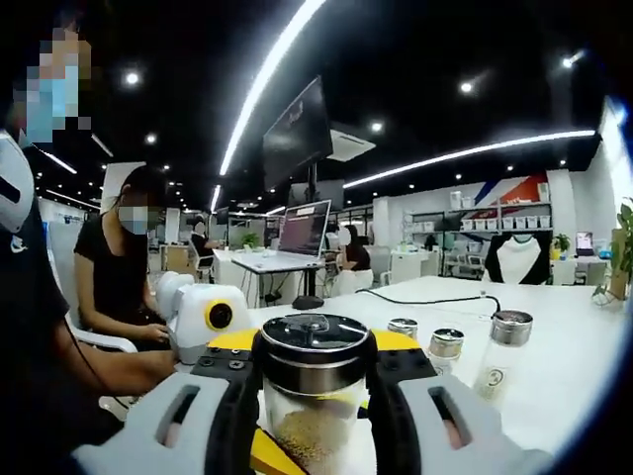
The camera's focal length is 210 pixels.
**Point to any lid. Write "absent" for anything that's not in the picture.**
<313, 351>

